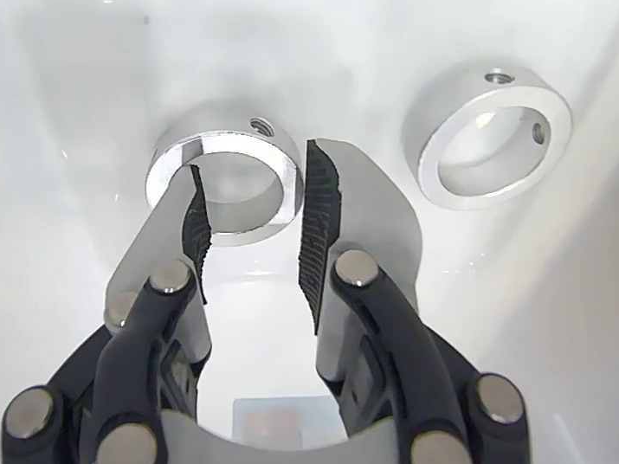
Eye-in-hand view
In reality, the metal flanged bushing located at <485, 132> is 49 mm wide.
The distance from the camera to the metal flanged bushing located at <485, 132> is 143 mm.
